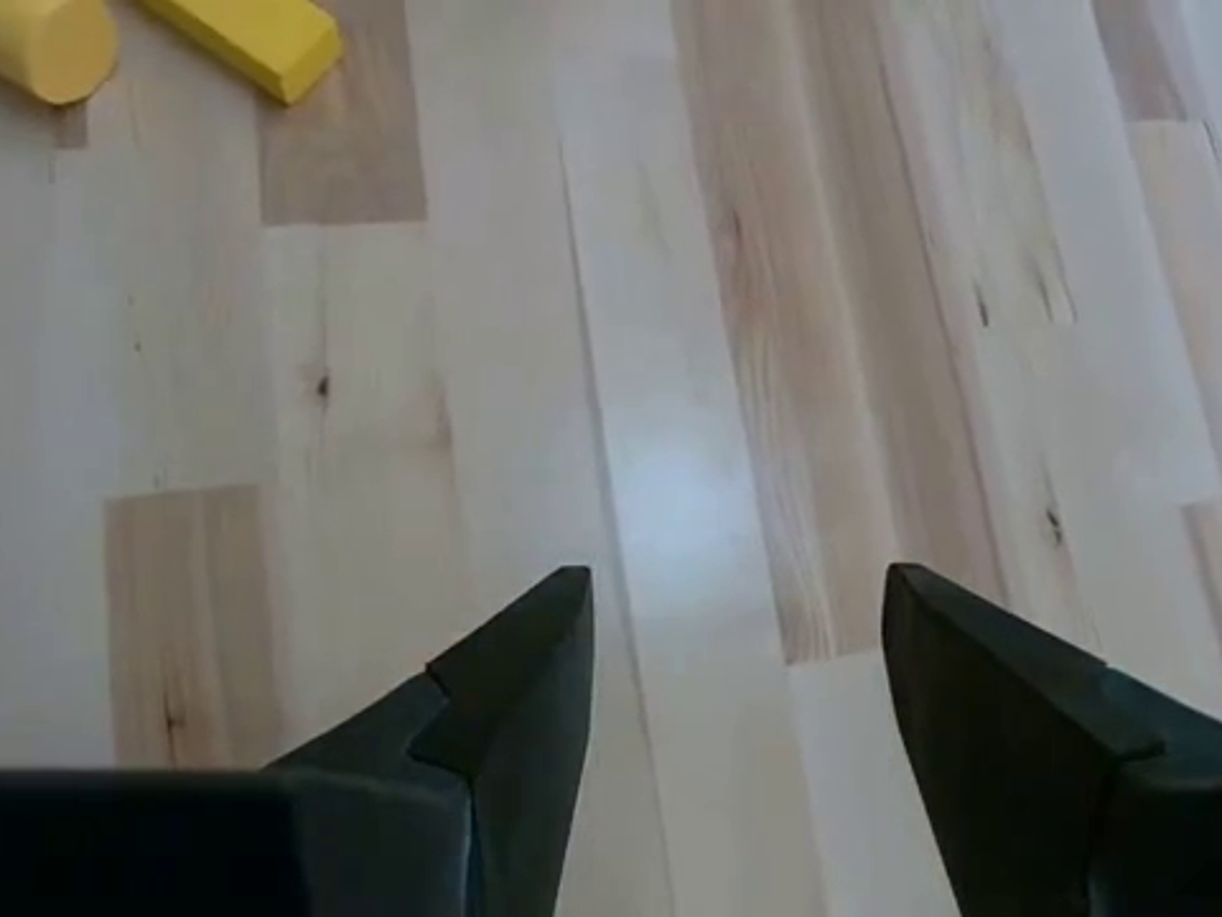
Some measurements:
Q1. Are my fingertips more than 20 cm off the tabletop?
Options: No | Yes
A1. No

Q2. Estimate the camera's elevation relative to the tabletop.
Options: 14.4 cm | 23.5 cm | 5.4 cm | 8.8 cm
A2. 23.5 cm

